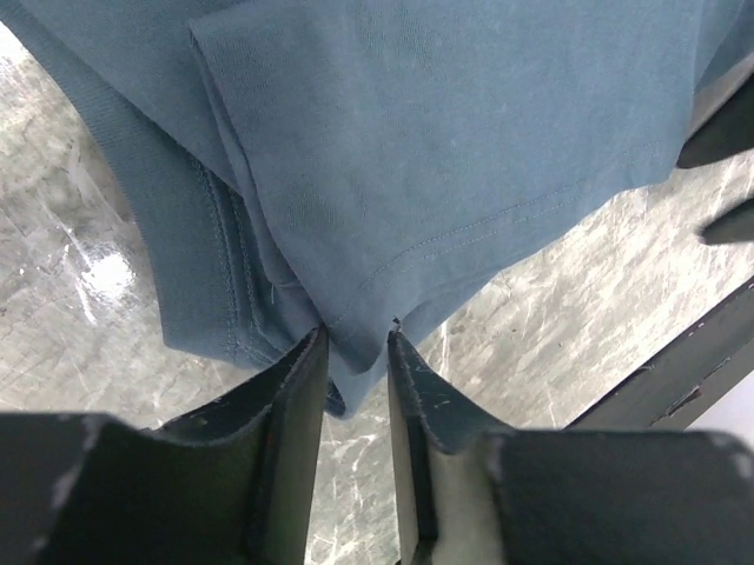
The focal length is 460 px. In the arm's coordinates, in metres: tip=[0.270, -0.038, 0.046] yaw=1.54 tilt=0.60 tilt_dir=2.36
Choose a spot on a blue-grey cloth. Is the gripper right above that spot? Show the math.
Blue-grey cloth: pixel (338, 164)
Going straight down, the gripper lands at: (343, 322)
Error right in the picture: about 0.001 m
Error up in the picture: about 0.053 m
Picture right, in the arm's axes = (cos(yaw), sin(yaw)) = (cos(1.54), sin(1.54)) = (0.031, 1.000)
Picture up, in the arm's axes = (-sin(yaw), cos(yaw)) = (-1.000, 0.031)
Move = error right * picture right + error up * picture up = 0.001 * (0.031, 1.000) + 0.053 * (-1.000, 0.031) = (-0.053, 0.003) m
Target = tip + move = (0.270, -0.038) + (-0.053, 0.003) = (0.217, -0.035) m
Distance to move = sqrt((-0.053)^2 + 0.003^2) = 0.053 m
Lined up (within 0.02 m)? 0.053 >= 0.02, so no
